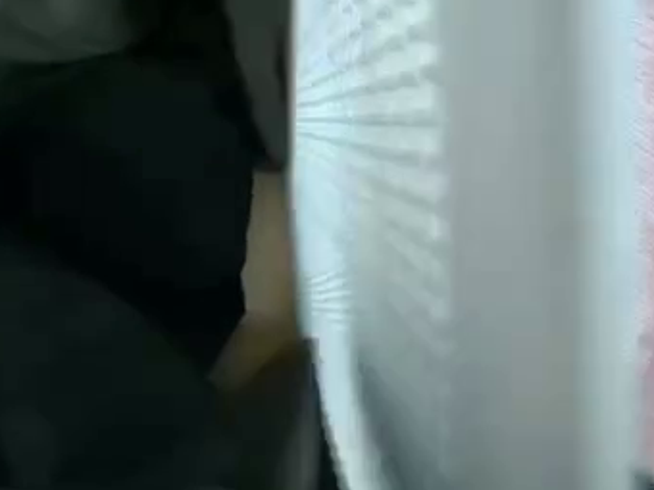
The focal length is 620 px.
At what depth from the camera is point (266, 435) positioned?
66mm

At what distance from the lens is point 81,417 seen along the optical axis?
17.2 centimetres

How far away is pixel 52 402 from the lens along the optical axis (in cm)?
17.4

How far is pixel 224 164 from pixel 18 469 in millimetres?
109

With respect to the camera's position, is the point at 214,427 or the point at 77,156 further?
the point at 77,156

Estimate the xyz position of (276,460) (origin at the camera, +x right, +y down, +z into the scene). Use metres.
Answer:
(-0.005, 0.021, 0.061)

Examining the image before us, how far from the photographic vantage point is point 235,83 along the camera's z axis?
0.624 feet

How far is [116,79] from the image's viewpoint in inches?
7.34

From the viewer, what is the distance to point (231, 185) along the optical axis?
20.0 cm

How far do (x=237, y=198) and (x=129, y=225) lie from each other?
3.5 centimetres

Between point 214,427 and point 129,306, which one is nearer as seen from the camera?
point 214,427

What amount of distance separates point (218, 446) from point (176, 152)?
0.145 metres

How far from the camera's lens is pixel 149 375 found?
174 millimetres

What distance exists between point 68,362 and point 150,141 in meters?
0.071

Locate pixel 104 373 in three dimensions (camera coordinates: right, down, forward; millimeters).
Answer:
(-64, 37, 175)

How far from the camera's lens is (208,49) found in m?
0.187
